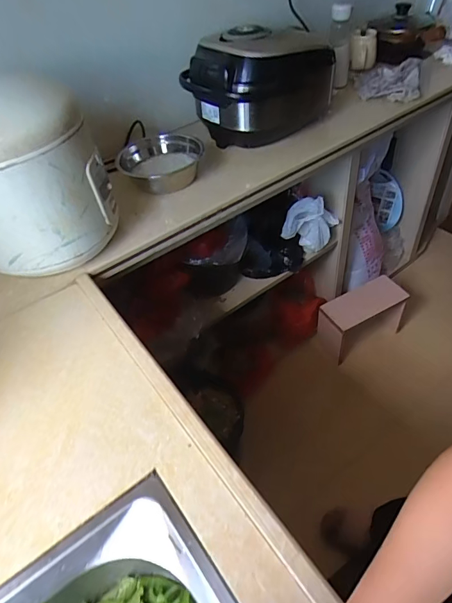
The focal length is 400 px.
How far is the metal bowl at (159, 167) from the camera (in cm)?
90.9
